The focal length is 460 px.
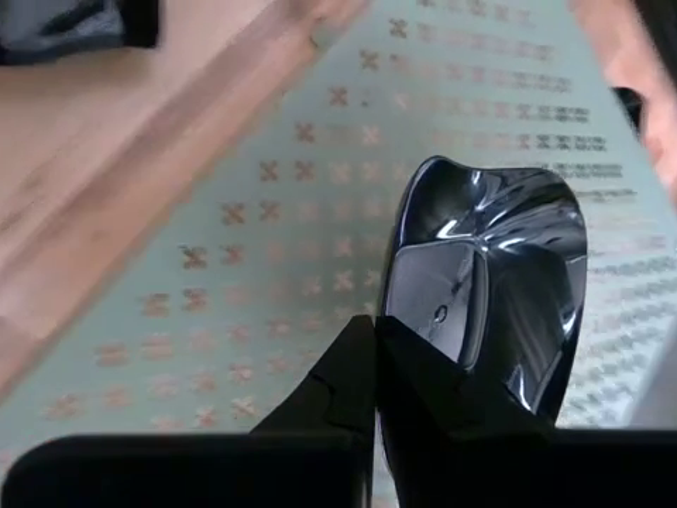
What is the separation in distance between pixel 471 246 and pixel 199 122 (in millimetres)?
189

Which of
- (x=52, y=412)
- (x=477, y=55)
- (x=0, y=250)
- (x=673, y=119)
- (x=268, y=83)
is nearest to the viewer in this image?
(x=52, y=412)

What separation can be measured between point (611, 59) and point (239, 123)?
342 mm

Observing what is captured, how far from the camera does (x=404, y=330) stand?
0.094 metres

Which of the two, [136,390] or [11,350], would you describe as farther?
[11,350]

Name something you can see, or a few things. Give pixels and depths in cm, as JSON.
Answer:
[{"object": "black plate", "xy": [490, 275], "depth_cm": 12.8}]

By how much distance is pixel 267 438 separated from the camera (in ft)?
0.116

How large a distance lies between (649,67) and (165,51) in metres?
0.431

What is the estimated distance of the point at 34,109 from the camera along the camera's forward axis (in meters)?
0.217

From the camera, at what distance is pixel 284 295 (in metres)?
0.137

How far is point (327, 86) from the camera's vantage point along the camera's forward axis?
5.46 inches

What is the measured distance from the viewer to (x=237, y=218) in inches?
5.06

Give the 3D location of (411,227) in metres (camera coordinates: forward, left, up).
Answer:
(0.117, -0.019, 0.007)

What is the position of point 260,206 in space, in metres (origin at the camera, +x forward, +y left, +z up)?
(0.131, 0.022, 0.014)

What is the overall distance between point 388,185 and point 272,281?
50 mm

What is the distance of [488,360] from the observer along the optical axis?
0.127m

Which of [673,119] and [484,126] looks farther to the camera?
[673,119]

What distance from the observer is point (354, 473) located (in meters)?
0.036
